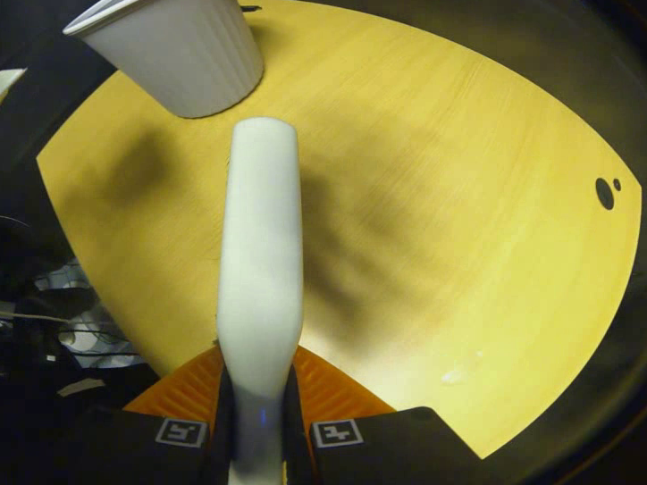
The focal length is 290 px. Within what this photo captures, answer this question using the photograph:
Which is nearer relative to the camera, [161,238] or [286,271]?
[286,271]

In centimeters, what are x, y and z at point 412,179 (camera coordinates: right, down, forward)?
(8.9, -6.7, 26.3)

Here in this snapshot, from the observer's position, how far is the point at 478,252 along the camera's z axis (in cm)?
24.7

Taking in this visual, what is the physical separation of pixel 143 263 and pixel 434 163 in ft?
1.090

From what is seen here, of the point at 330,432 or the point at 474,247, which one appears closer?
the point at 330,432

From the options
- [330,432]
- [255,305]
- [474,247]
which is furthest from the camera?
[474,247]

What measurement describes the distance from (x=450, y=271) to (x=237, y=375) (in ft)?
0.706

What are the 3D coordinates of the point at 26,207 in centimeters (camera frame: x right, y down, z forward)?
(-104.0, -12.8, 59.0)

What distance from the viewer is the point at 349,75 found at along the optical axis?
0.947 ft

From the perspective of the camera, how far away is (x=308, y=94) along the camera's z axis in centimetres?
28.8

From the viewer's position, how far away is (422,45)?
11.47 inches

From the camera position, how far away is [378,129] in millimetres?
274

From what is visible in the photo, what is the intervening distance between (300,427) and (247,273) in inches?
2.59

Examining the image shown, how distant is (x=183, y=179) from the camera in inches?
11.03

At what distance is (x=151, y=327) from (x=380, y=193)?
0.284 meters

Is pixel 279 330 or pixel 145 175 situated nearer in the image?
pixel 279 330

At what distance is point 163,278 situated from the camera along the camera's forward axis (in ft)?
0.864

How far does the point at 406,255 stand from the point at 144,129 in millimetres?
362

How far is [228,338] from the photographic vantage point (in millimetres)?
94

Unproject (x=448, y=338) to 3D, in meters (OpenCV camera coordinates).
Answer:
(0.121, 0.100, 0.236)

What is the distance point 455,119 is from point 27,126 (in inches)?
38.88

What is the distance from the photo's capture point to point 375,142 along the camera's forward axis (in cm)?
27.2

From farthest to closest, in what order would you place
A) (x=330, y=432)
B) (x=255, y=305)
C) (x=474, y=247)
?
(x=474, y=247)
(x=255, y=305)
(x=330, y=432)
